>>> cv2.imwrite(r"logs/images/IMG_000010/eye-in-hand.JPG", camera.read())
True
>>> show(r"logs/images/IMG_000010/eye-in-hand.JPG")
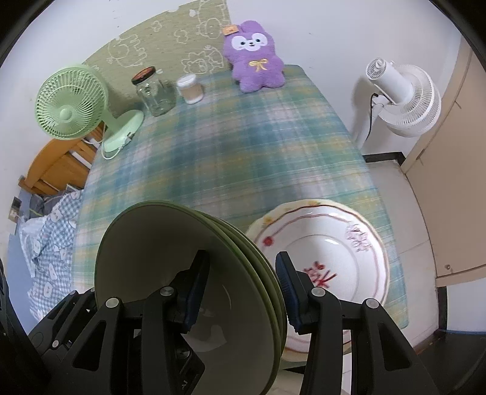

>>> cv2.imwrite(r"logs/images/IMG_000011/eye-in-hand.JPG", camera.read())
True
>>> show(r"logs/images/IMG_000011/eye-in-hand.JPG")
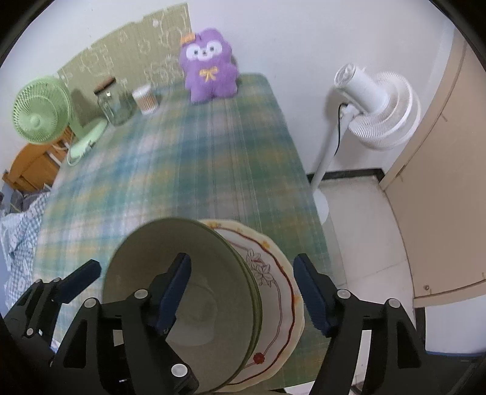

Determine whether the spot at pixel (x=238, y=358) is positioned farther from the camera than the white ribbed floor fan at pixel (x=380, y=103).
no

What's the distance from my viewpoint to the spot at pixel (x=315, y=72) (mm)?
476 millimeters

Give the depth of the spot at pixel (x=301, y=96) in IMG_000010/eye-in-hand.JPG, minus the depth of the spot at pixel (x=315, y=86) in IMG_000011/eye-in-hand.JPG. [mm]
-149 millimeters

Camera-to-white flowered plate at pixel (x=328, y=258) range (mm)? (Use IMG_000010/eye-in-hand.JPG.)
216 millimeters

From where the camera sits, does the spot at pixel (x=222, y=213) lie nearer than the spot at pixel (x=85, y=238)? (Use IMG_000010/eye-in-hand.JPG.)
yes

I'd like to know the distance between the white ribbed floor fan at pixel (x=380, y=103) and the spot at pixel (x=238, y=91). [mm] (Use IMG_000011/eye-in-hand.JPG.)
409 millimeters

